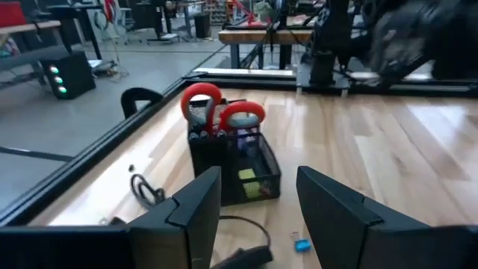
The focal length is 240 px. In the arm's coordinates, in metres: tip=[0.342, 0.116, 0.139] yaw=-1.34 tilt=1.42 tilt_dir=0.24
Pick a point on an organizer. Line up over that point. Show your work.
Organizer: pixel (249, 149)
Spot straight below the gripper: below the image
Offset right in the image ≈ -0.004 m
Offset up in the image ≈ 0.245 m
Image right, in the arm's axes = (cos(yaw), sin(yaw)) = (cos(-1.34), sin(-1.34)) = (0.229, -0.973)
Image up, in the arm's axes = (-sin(yaw), cos(yaw)) = (0.973, 0.229)
Move = offset right * image right + offset up * image up = -0.004 * (0.229, -0.973) + 0.245 * (0.973, 0.229) = (0.237, 0.060) m
Goal = tip + move = (0.342, 0.116) + (0.237, 0.060) = (0.579, 0.176) m
Distance to move = sqrt(0.237^2 + 0.060^2) = 0.244 m
Lined up before moving (within 0.02 m)? 0.244 >= 0.02, so no
